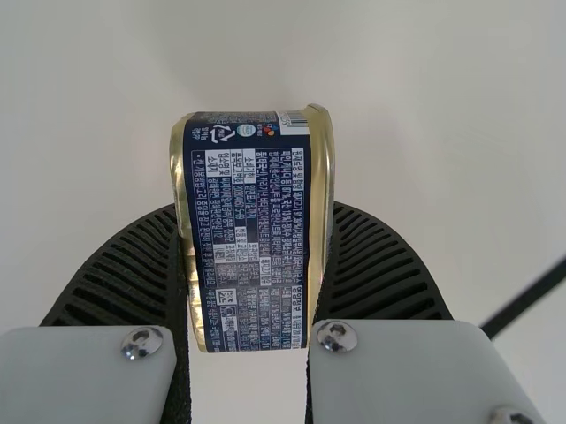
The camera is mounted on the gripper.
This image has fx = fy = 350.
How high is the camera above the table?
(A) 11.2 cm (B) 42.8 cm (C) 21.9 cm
(C) 21.9 cm

